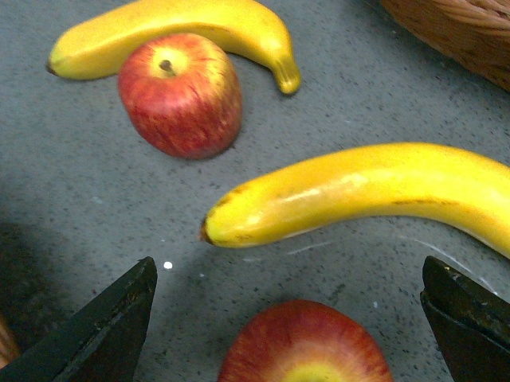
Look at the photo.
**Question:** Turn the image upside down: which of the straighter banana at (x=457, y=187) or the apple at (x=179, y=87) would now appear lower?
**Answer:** the apple

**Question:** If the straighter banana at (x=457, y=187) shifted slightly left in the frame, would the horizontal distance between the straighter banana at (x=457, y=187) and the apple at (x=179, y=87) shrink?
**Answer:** yes

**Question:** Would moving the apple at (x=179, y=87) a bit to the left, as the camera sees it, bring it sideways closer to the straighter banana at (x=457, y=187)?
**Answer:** no

